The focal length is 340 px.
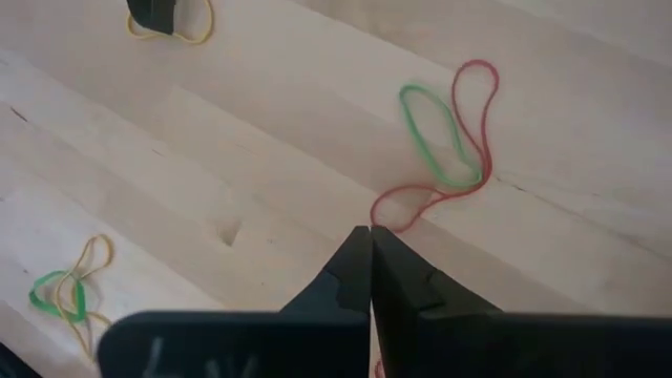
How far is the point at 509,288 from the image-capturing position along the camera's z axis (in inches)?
8.52

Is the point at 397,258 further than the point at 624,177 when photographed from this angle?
No

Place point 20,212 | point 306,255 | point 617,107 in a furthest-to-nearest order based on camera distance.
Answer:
point 20,212 → point 306,255 → point 617,107

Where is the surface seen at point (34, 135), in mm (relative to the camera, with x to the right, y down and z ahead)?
(-285, -49, 321)

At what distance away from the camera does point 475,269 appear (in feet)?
0.726

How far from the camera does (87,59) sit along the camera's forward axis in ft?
0.976

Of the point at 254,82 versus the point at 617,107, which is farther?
the point at 254,82

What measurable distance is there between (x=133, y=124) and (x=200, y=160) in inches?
2.85

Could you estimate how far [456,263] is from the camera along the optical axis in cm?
22.4

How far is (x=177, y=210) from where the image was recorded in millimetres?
282

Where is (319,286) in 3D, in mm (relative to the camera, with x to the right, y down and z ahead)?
(-3, 19, 66)

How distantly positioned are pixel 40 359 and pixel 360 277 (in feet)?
1.416

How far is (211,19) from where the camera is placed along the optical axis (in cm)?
26.2

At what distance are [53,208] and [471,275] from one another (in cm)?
37.2

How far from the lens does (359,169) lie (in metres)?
0.238

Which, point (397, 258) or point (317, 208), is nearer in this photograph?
point (397, 258)

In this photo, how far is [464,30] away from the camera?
8.42 inches

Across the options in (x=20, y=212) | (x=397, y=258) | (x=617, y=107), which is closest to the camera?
(x=397, y=258)

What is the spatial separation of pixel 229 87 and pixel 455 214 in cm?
19.0

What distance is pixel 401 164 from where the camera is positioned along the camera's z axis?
0.754ft

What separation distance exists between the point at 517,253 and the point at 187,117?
0.854ft

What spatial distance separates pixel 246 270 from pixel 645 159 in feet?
0.887

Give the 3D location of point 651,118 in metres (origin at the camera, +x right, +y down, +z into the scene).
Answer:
(0.179, -0.039, 0.190)
